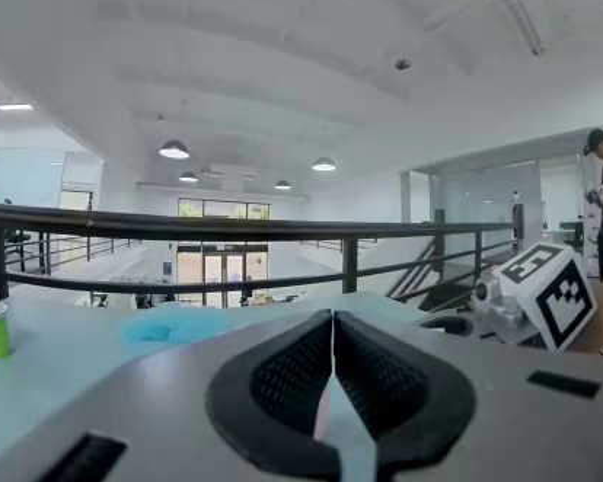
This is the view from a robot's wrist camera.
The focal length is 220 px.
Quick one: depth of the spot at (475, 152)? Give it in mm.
2756 millimeters
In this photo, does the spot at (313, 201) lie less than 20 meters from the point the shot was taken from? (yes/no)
yes
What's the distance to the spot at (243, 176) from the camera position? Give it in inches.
260.9 inches
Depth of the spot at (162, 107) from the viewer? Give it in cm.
417.2 centimeters
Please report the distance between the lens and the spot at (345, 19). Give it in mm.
2058 millimeters
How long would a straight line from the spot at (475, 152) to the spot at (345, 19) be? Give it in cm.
292.1 centimeters
